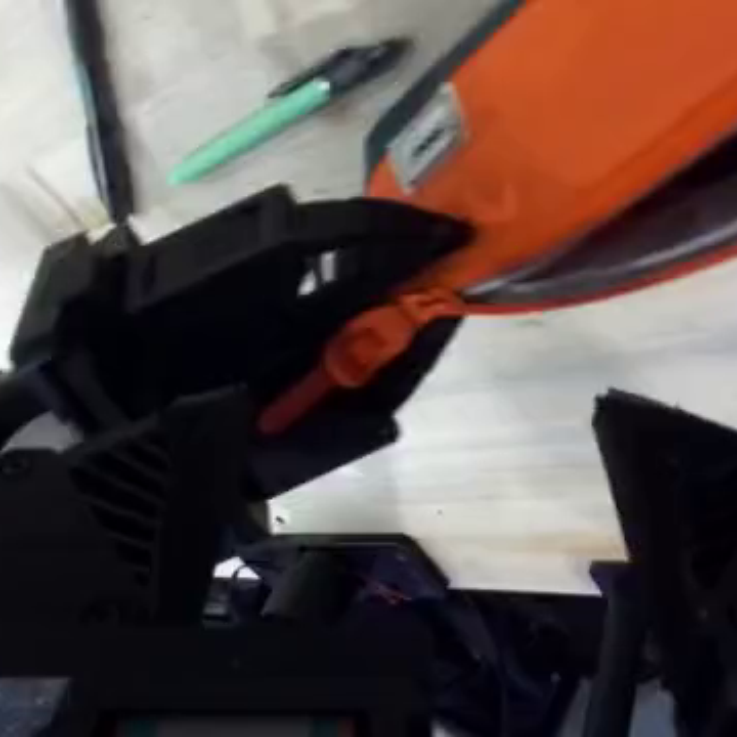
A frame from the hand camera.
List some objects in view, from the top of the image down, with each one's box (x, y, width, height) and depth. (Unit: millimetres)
1. black pen: [66, 0, 69, 223], 364 mm
2. green marker: [168, 39, 243, 147], 286 mm

